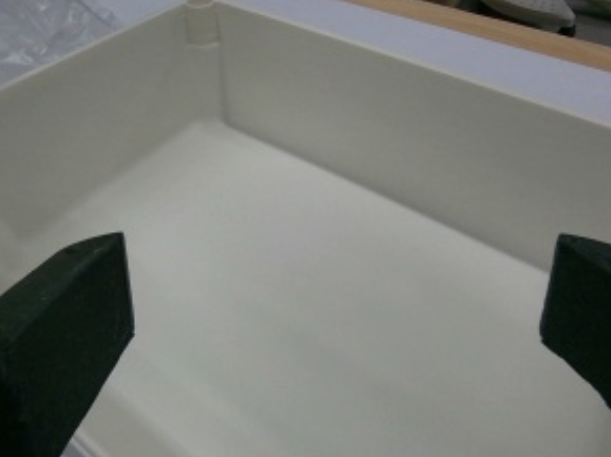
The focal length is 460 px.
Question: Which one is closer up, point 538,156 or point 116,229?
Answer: point 538,156

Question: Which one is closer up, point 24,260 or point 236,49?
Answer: point 24,260

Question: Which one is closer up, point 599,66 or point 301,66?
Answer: point 301,66

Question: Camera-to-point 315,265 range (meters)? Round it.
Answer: 0.23 meters

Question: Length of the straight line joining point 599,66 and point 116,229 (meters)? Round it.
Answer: 0.43 meters

